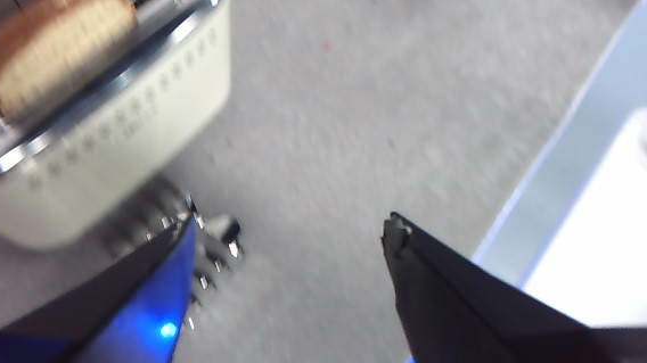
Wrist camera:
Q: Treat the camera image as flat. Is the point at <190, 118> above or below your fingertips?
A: Above
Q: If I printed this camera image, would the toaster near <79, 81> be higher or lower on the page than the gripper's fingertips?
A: Higher
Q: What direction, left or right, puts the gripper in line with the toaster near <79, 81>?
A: Left
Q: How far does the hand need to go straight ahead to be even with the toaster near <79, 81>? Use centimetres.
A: Approx. 20.6 cm
